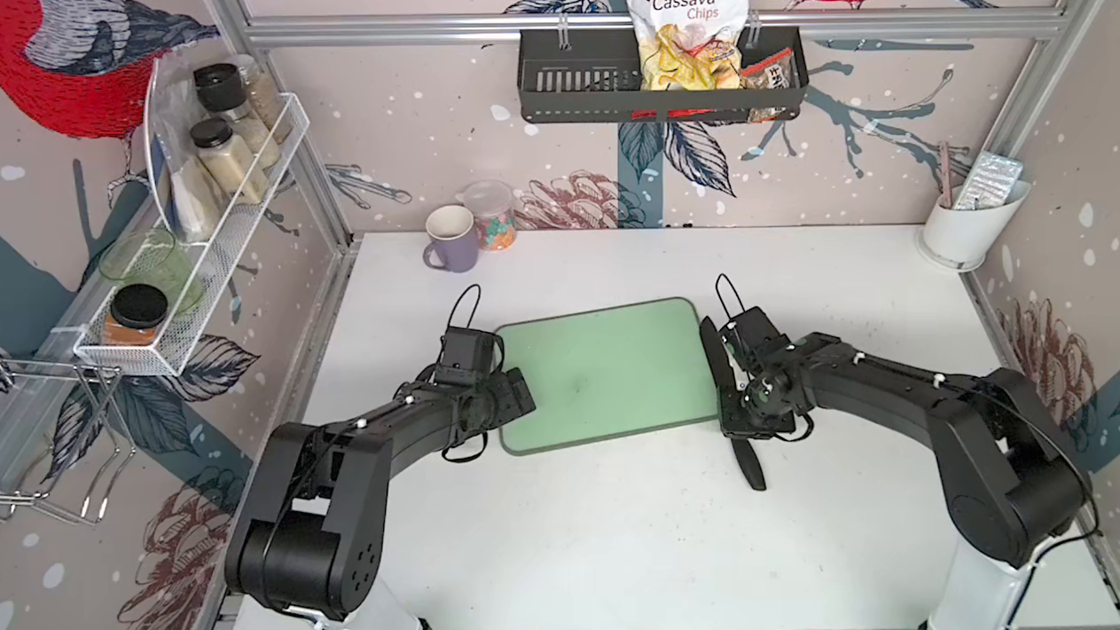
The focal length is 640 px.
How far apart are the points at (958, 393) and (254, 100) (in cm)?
89.2
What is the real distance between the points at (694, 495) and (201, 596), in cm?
67.5
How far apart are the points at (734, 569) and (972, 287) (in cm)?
72.5
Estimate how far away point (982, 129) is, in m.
1.130
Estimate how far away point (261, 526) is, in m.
0.475
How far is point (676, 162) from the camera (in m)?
1.189
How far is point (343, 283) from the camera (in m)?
1.175
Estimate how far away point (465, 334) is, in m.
0.779
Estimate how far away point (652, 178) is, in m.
1.212
